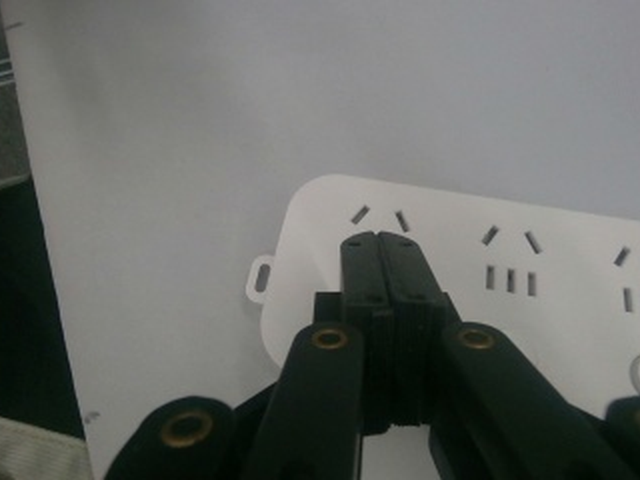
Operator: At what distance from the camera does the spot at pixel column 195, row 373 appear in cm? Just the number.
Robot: 15.2
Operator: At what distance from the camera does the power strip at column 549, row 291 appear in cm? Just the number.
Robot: 13.1
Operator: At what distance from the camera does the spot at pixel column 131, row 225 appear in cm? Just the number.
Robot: 17.6
